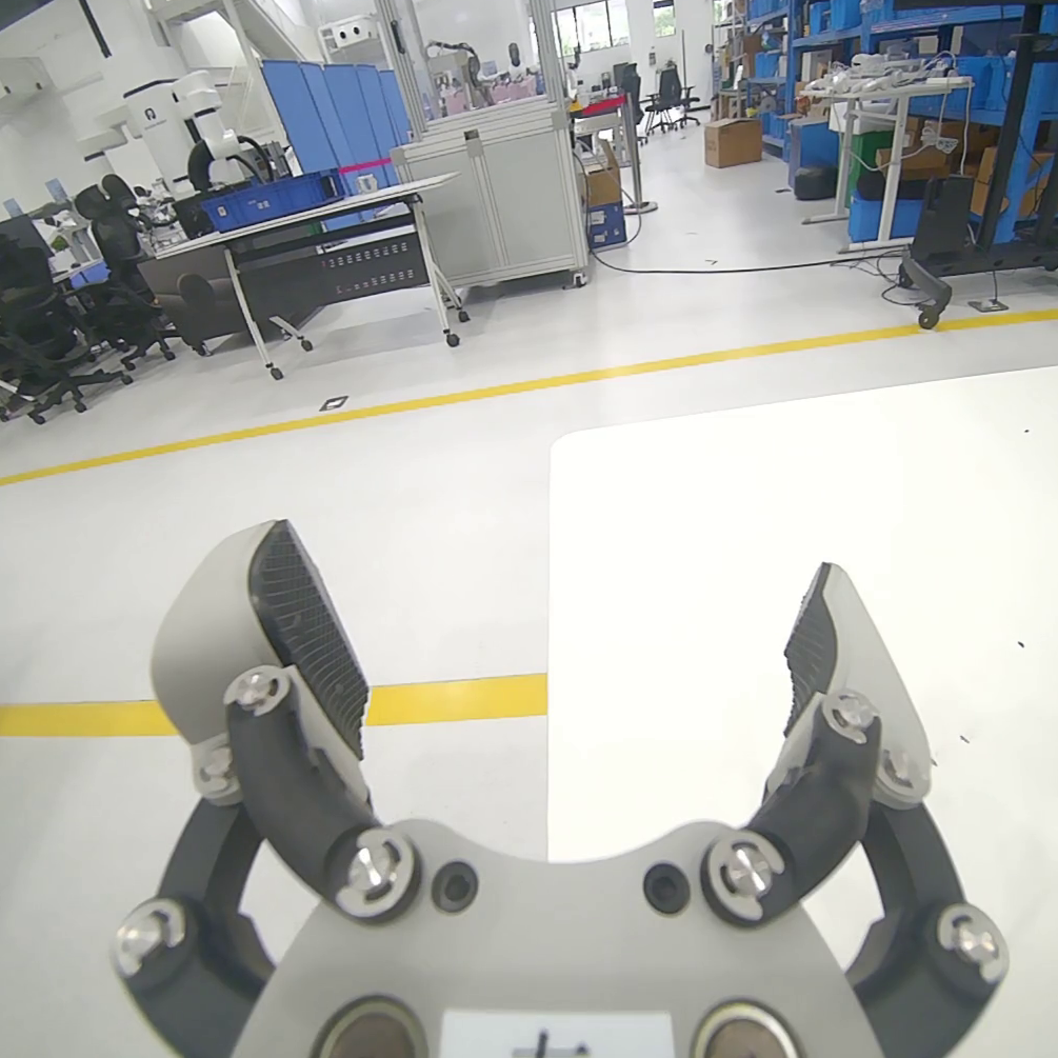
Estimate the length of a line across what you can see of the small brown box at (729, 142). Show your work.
Physical size ~ 53.8 cm
Edge pixels: (705, 144), (761, 141)
Size in pixels = sqrt((761 - 705)**2 + (144 - 141)**2) = 56 px
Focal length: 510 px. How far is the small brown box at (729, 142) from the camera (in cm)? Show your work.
Depth = focal length * physical size / size in pixels = 510 * 53.8 / 56 = 490.0 cm
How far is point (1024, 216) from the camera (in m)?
2.12
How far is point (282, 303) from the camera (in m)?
2.58
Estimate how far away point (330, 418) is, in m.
2.22
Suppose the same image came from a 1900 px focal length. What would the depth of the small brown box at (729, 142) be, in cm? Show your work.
Depth = focal length * physical size / size in pixels = 1900 * 53.8 / 56 = 1825.4 cm
